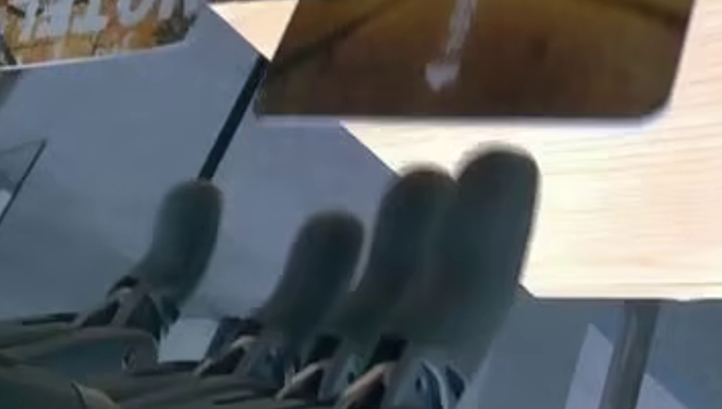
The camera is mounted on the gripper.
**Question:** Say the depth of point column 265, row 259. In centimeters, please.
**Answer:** 313.4 cm

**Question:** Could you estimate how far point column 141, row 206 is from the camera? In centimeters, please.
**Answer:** 301.6 cm

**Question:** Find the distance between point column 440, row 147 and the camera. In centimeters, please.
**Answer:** 44.4 cm

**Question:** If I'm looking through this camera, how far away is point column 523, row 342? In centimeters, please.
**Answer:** 141.4 cm

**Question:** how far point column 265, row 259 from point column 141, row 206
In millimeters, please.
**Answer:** 471 mm

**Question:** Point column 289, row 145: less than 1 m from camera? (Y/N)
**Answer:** N

